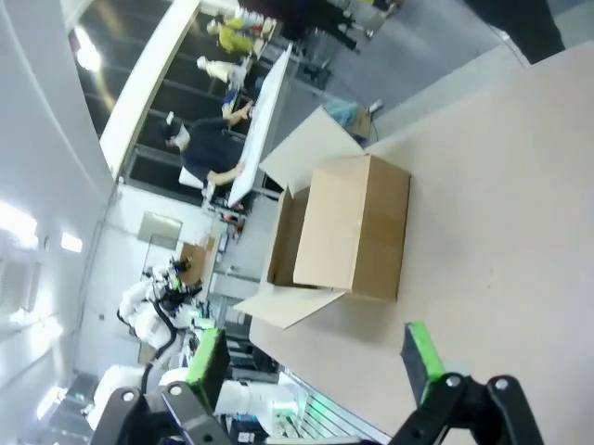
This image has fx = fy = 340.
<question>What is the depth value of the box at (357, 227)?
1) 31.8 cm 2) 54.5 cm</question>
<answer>2</answer>
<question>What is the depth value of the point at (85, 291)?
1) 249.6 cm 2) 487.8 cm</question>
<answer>2</answer>
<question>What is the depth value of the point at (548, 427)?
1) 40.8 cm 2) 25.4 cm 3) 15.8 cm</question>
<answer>2</answer>
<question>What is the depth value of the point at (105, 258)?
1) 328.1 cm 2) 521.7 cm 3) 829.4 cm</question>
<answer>2</answer>
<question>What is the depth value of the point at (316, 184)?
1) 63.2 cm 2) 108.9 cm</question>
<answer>1</answer>
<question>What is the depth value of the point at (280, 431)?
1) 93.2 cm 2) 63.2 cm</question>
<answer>1</answer>
